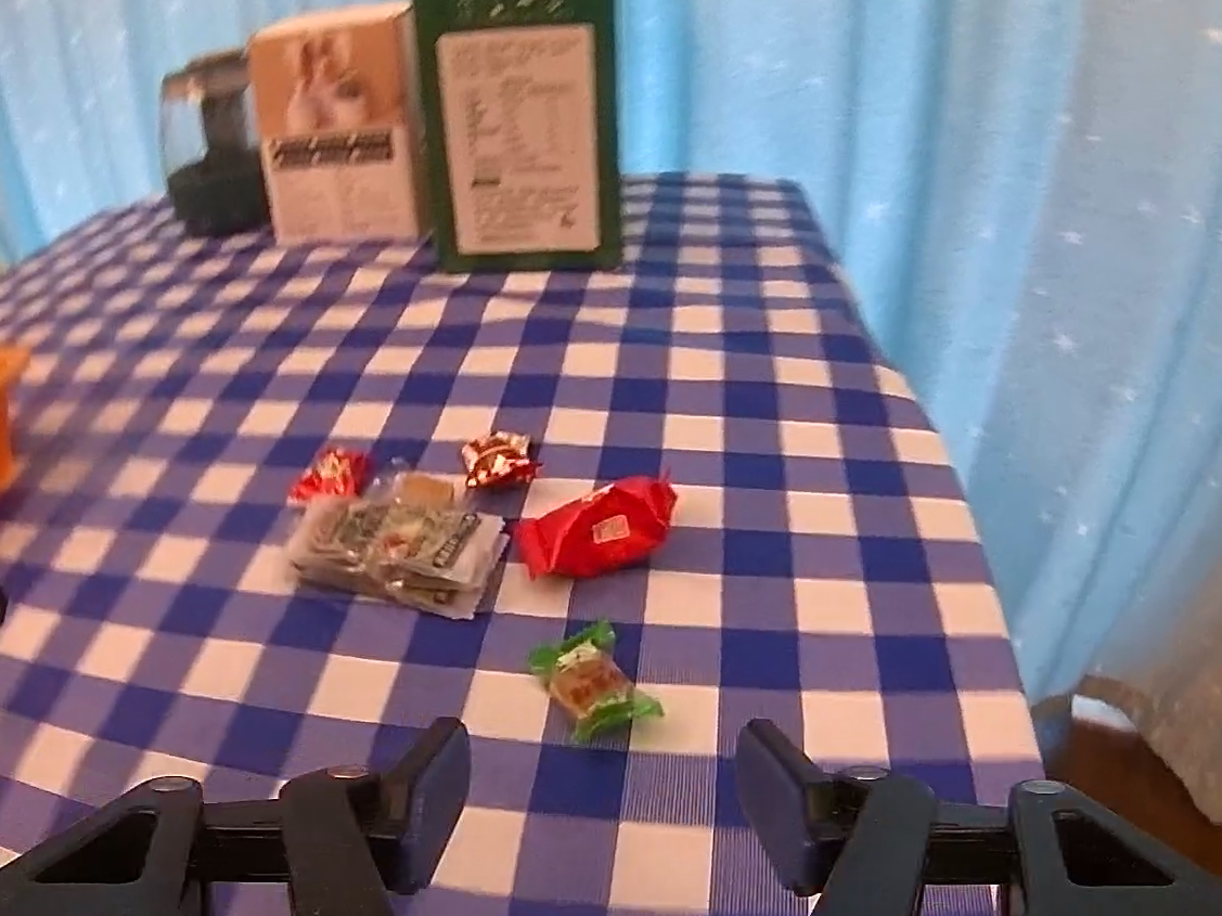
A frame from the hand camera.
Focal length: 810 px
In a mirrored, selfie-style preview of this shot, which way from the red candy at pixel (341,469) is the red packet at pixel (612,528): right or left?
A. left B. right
A.
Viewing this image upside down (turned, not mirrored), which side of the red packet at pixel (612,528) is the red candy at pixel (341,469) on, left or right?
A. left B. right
B.
